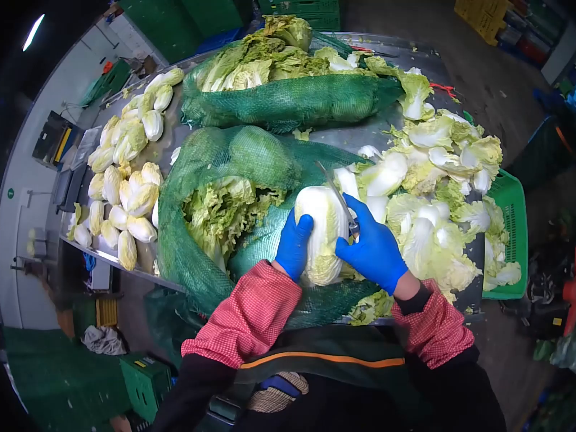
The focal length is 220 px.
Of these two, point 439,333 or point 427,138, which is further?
point 427,138

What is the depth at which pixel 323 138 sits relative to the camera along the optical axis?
617 mm

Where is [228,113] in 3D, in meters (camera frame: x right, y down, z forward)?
(-0.175, -0.296, 0.572)

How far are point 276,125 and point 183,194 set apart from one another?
30.5cm

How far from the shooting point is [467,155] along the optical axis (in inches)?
18.14

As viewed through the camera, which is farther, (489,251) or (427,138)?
(489,251)

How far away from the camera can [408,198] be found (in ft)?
1.576

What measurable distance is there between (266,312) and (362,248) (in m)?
0.186

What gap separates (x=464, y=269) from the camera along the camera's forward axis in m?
0.405

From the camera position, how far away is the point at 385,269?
10.81 inches

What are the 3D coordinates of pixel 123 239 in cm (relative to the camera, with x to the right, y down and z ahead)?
(-62.7, 7.9, 66.3)

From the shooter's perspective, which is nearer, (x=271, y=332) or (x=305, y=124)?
(x=271, y=332)

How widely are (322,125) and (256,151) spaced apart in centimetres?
22.3

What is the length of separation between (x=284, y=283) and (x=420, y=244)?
0.950 ft

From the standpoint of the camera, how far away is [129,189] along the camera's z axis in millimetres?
719

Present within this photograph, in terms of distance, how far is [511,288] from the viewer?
49.6cm

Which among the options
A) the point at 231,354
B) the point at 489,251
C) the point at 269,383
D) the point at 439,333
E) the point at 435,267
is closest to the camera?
the point at 269,383

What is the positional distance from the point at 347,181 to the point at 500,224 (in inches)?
31.19

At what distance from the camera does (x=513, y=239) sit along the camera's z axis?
1.921 ft

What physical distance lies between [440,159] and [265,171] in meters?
0.477

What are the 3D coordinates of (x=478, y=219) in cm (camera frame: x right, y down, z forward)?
(51.1, 0.5, 43.1)

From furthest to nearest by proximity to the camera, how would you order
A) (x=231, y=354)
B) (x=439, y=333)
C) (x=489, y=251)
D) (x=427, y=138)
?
(x=489, y=251)
(x=427, y=138)
(x=231, y=354)
(x=439, y=333)

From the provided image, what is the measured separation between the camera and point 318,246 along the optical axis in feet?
1.059
